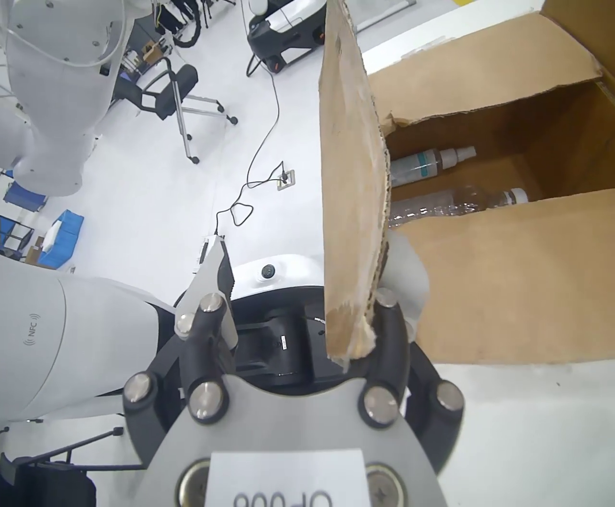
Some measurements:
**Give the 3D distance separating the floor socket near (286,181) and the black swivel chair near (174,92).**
about 100.7 centimeters

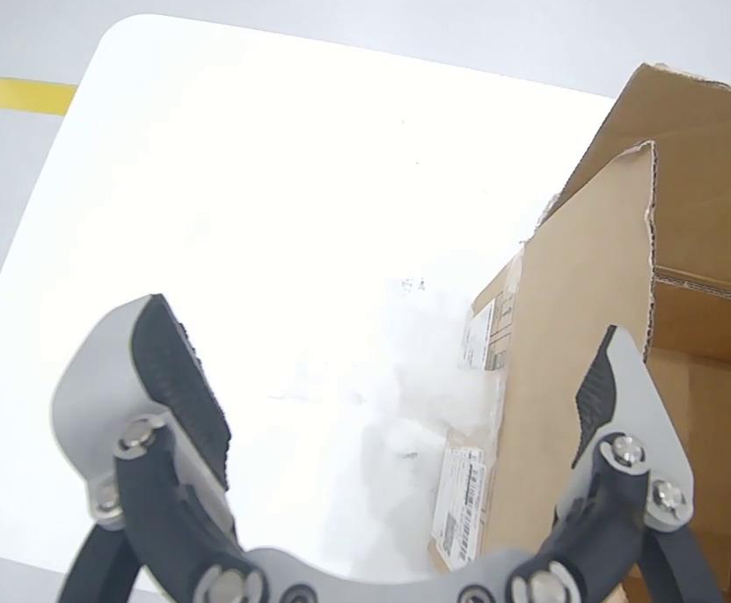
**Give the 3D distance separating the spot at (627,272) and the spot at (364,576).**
about 34.8 centimeters

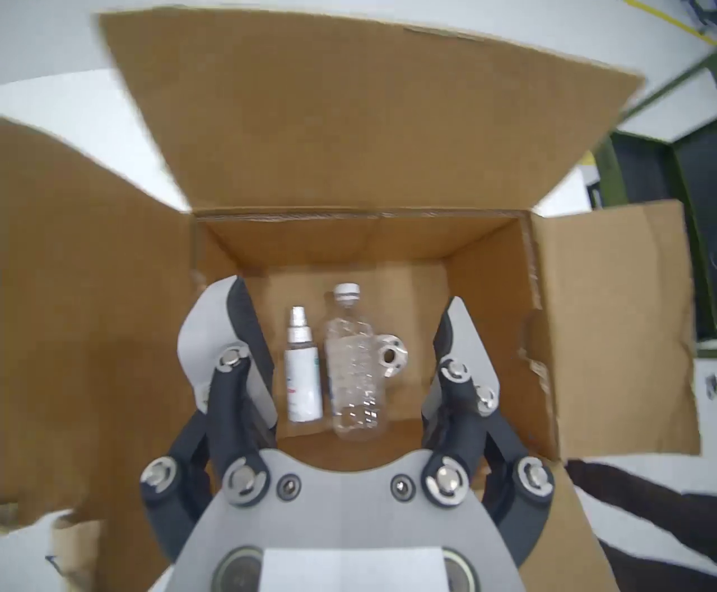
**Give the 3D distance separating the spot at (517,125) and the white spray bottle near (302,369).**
about 28.6 centimeters

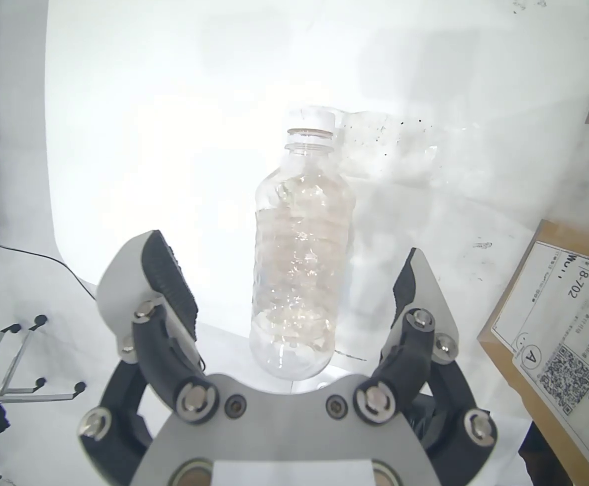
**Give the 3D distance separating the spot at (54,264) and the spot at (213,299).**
about 149.3 centimeters

